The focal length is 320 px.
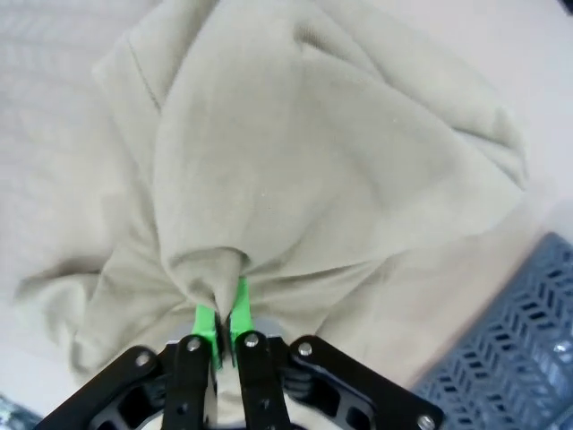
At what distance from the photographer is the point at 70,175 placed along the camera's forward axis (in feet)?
0.496

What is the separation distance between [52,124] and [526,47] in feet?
0.909

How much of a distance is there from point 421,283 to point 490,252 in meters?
0.060

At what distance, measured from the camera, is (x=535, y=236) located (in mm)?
210

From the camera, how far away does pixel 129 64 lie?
0.118 meters

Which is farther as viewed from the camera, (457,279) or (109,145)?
(457,279)

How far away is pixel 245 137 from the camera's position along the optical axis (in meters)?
0.125

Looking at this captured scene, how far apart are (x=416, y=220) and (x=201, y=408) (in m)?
0.122

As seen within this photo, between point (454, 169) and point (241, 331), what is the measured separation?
0.116m

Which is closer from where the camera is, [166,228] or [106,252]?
[166,228]

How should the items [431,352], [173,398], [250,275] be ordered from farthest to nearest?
[431,352], [250,275], [173,398]

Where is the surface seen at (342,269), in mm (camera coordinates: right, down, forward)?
(28, 24, 163)

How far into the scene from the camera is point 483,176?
0.138 metres

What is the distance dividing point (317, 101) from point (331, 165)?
28 millimetres

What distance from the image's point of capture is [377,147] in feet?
0.443

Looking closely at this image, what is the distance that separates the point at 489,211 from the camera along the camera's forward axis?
0.489ft

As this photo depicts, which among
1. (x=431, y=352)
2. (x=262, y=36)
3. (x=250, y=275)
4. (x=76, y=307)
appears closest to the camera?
(x=262, y=36)

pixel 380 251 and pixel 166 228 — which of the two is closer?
pixel 166 228

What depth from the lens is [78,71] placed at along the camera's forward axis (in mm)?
126

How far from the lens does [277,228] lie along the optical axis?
0.446 feet

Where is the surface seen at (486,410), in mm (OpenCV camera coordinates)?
(160, 151, 194)

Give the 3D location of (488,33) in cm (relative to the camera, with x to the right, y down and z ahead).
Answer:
(11.3, -10.5, 13.4)

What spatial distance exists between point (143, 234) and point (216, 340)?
3.16 inches
